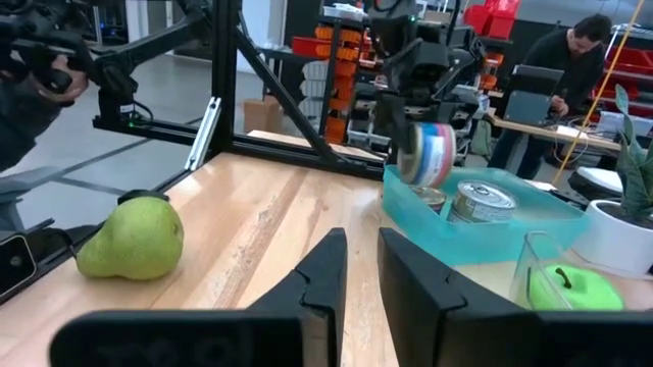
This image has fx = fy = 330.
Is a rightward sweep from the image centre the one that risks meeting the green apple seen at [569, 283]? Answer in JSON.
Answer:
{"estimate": "yes"}
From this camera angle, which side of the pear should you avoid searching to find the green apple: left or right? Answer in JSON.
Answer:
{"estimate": "left"}
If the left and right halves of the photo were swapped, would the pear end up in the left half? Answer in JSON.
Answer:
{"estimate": "no"}
